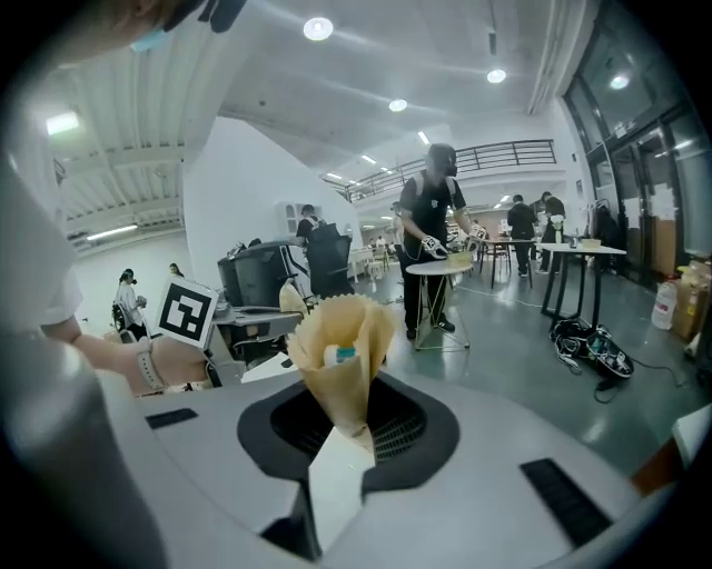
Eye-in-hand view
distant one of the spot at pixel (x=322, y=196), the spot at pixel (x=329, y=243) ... The spot at pixel (x=322, y=196)
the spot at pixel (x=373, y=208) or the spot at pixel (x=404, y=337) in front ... The spot at pixel (x=404, y=337)
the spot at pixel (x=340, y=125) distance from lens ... 15.8 feet
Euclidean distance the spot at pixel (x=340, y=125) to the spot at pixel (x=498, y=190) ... 19.1 feet
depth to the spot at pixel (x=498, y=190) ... 12.7 feet
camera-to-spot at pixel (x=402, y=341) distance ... 4.9 feet
